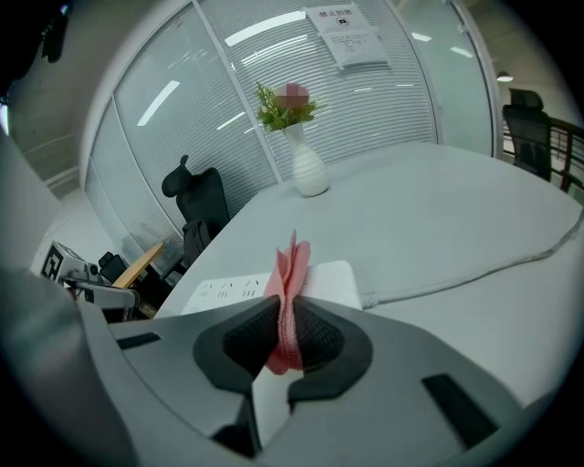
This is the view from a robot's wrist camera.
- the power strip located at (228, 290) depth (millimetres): 159
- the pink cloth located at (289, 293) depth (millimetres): 104
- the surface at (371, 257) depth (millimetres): 149
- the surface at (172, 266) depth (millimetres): 757
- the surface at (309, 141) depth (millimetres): 682
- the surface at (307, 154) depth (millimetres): 342
